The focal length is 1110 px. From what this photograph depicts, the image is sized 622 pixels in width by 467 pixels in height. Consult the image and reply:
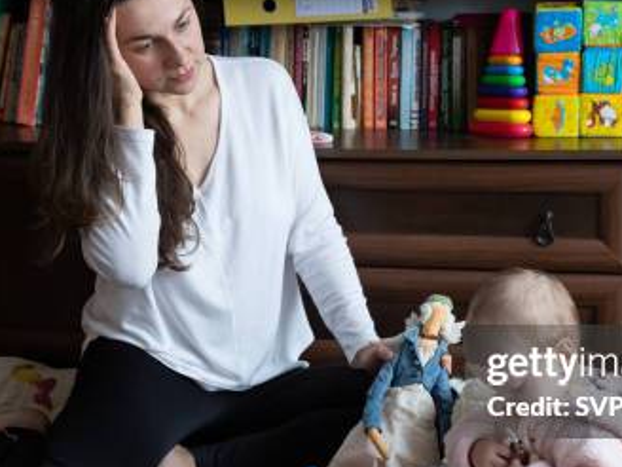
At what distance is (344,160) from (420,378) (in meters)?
0.62

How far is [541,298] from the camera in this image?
122 cm

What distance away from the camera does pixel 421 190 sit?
198cm

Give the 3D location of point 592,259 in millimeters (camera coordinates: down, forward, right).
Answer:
(45, 1930, 494)

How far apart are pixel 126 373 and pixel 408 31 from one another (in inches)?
38.8

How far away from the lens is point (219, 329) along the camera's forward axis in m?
1.60

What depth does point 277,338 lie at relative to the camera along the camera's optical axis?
1.71 metres

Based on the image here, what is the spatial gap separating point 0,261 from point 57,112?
711mm

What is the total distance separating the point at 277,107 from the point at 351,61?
567 millimetres

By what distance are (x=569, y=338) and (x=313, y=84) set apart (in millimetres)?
1118

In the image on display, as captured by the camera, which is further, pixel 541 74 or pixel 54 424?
pixel 541 74

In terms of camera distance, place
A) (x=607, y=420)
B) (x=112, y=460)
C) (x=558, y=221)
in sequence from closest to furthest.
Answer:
1. (x=607, y=420)
2. (x=112, y=460)
3. (x=558, y=221)

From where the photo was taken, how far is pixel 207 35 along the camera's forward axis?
7.31 feet

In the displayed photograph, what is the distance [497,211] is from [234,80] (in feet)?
1.86

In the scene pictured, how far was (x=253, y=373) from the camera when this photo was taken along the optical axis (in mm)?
1656

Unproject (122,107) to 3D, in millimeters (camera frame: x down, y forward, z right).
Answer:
(-168, 1495, -251)

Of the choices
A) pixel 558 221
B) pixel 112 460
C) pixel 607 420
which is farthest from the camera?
pixel 558 221

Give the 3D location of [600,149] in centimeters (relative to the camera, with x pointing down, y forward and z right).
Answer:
(-15, 192, 50)

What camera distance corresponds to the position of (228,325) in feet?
5.25

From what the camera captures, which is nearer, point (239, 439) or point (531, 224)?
point (239, 439)

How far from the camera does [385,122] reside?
87.6 inches

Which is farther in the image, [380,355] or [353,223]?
[353,223]

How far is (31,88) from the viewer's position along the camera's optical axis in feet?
7.32
